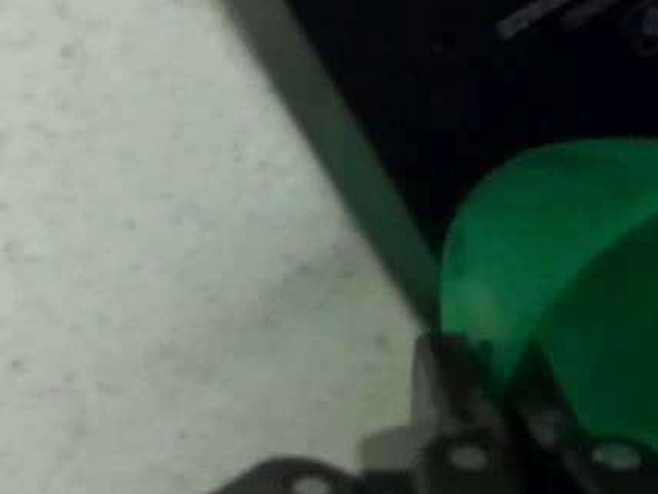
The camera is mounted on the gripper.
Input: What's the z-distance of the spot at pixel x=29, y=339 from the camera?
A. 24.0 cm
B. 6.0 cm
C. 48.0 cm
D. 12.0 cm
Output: A. 24.0 cm
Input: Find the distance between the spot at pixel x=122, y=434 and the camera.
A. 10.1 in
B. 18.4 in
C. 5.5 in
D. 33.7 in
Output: A. 10.1 in
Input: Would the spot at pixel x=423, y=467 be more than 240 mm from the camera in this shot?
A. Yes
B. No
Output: B. No
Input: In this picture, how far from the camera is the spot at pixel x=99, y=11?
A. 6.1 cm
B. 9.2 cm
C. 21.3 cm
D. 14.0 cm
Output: C. 21.3 cm
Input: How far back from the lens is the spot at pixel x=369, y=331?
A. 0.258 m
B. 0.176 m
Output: A. 0.258 m
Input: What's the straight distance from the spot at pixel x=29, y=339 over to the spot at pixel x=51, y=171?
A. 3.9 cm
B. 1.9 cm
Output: A. 3.9 cm
